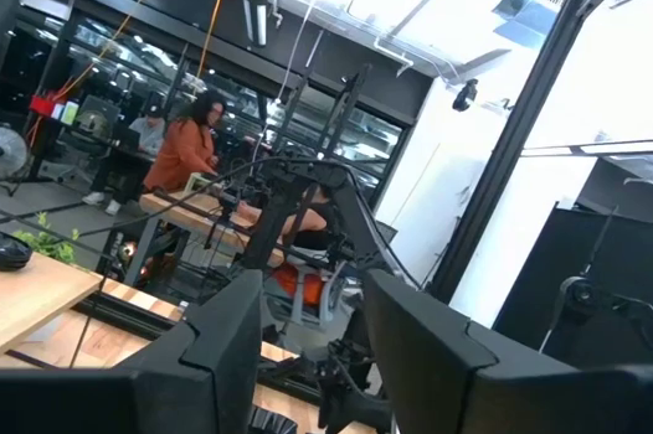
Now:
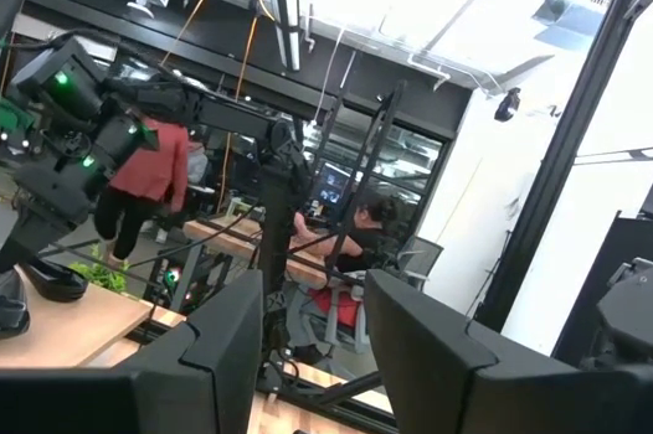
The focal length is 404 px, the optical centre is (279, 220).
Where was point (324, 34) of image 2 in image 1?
[292, 10]
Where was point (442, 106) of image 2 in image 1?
[404, 92]
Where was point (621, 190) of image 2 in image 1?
[560, 182]
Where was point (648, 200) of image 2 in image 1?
[582, 193]
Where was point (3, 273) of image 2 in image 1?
moved
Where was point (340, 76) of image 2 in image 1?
[306, 55]
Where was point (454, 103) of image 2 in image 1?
[416, 90]
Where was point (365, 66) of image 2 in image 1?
[332, 46]
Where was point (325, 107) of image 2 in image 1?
[290, 85]
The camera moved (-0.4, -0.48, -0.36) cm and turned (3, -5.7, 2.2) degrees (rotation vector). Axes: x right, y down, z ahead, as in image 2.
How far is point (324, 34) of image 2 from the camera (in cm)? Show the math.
Same point in image 1: (292, 10)
Lens distortion: small
Corrected for the turn = (292, 10) rotated by (-3, 5.7, -2.2) degrees = (324, 34)
Shift in x = 324 - 324 = 0 px, too small to triangulate
Depth ≈ 441.4 cm
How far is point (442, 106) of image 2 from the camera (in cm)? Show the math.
Same point in image 1: (404, 92)
Lens distortion: small
Corrected for the turn = (404, 92) rotated by (-3, 5.7, -2.2) degrees = (442, 105)
Shift in y = 105 - 106 = -1 px, too small to triangulate
Depth ≈ 427.8 cm
